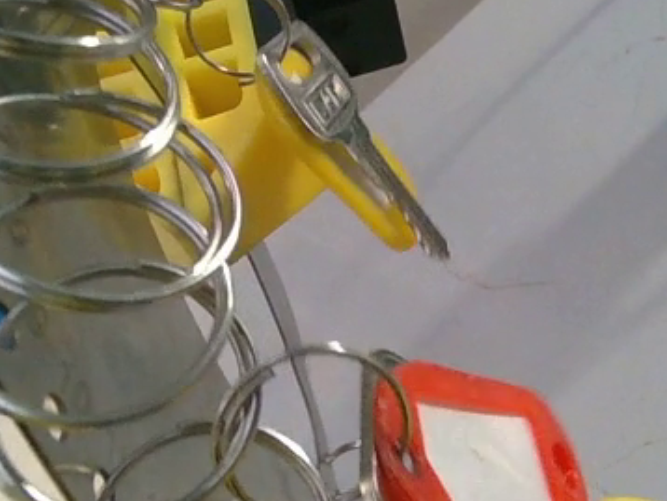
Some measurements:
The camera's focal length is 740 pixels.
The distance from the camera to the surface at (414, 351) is 0.540 m.
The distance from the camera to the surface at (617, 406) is 0.391 m.
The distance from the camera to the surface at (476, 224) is 0.543 m.
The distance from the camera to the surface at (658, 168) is 0.435 m.
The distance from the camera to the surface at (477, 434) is 0.084 m.
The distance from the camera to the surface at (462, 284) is 0.528 m.
